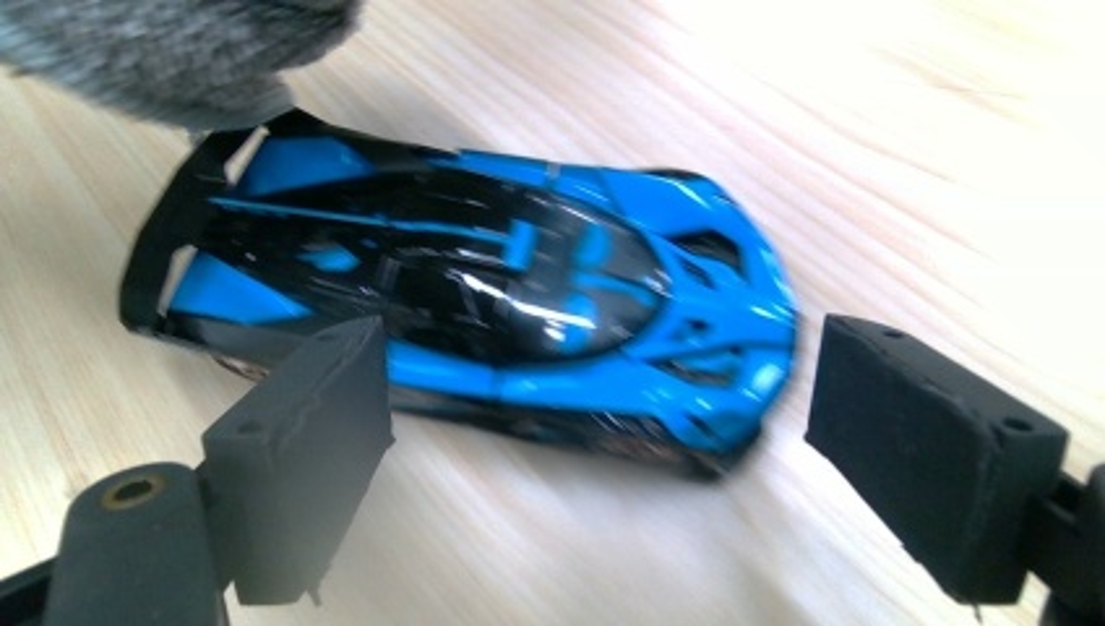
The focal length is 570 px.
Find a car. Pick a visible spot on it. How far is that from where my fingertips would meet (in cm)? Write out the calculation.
Where the fingertips would meet: pixel (596, 345), depth ≈ 11.2 cm
Car: pixel (574, 285), depth ≈ 12.1 cm
Ahead = object depth − fingertip depth = 12.1 − 11.2 = 0.9 cm
Right of the fingertips ≈ -0.4 cm
Down from the fingertips ≈ -1.2 cm
Distance = √(ahead² + right² + down²) = √(0.9² + (-0.4)² + (-1.2)²) = 1.6 cm
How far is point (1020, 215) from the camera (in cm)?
15.1
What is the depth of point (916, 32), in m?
0.185
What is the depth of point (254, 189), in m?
0.137
